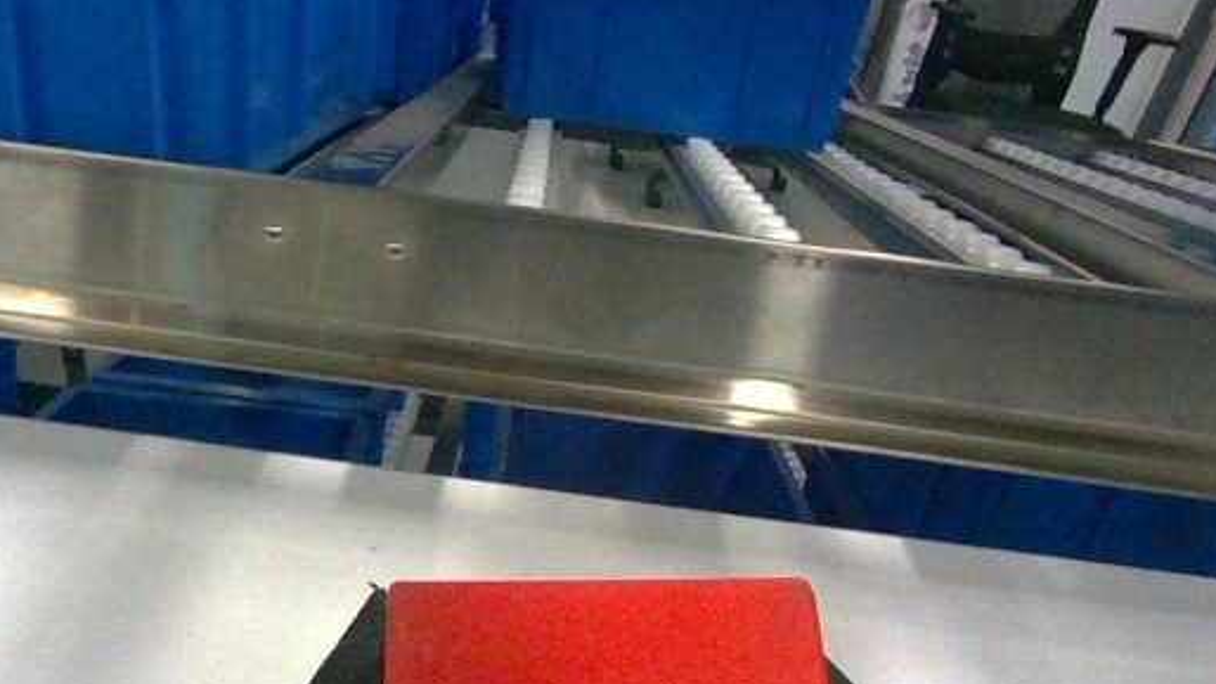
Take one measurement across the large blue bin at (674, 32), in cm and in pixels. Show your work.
Physical size ≈ 33.2 cm
Edges: (498, 10), (853, 55)
Size in pixels = √((853 − 498)² + (55 − 10)²) = 358 px
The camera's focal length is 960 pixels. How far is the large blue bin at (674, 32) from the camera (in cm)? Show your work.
Depth = focal length × physical size ÷ size in pixels = 960 × 33.2 ÷ 358 = 89.0 cm
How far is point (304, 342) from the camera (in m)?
0.473
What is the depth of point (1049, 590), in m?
0.534
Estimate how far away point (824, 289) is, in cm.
44.2
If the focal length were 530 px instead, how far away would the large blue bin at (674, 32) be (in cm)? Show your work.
Depth = focal length × physical size ÷ size in pixels = 530 × 33.2 ÷ 358 = 49.2 cm
